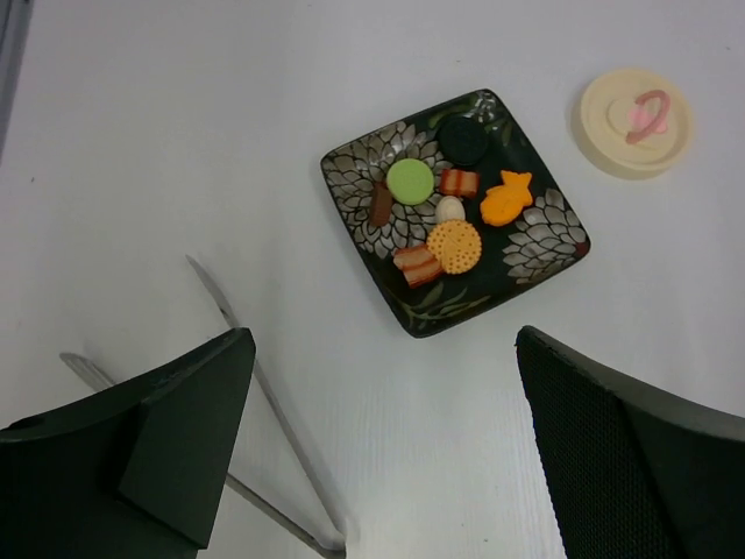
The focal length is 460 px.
Given the round yellow biscuit and the dark plate at pixel (547,239), the object more distant from the gripper's fingertips is the dark plate.
Carrying the green round to the dark plate at pixel (547,239) means a horizontal move to the right in the frame.
